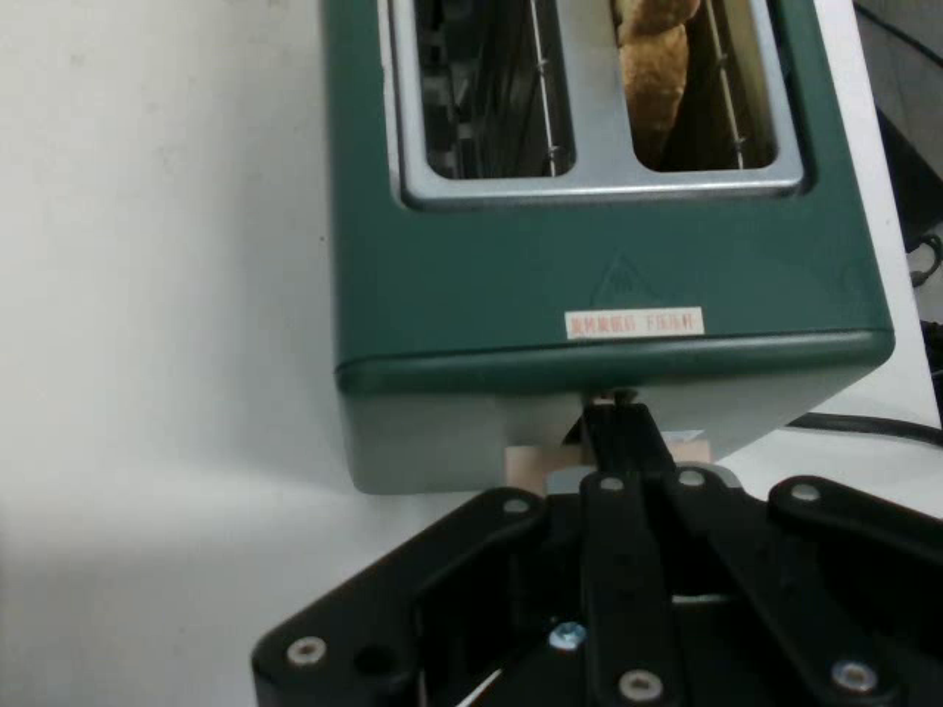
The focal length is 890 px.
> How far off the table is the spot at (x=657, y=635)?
approx. 8.8 inches
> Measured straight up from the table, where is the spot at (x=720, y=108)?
approx. 5.3 inches
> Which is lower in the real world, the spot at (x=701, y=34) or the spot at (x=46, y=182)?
the spot at (x=46, y=182)
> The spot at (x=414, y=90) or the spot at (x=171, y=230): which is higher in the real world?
the spot at (x=414, y=90)
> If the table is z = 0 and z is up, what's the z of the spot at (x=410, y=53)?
approx. 5.9 inches
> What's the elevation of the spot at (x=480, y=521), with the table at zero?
approx. 7.3 inches
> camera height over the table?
approx. 12.9 inches
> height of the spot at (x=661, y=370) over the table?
approx. 6.0 inches
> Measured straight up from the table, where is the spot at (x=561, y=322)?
approx. 6.1 inches
